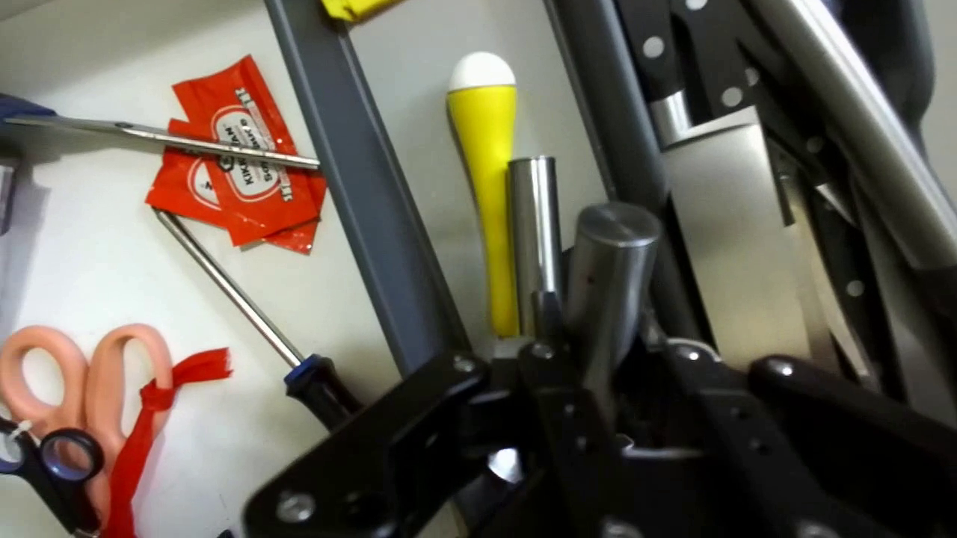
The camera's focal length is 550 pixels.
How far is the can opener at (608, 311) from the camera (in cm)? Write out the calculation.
Actual span ≈ 1.8 cm
Opposite edges: (566, 303), (640, 318)
Span in pixels = √((640 − 566)² + (318 − 303)²) = 76 px
Distance from the camera = focal length × actual span ÷ span in pixels = 550 × 1.8 ÷ 76 = 13.0 cm
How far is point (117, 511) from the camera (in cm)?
28.1
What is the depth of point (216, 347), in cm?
27.1
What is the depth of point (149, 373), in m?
0.274
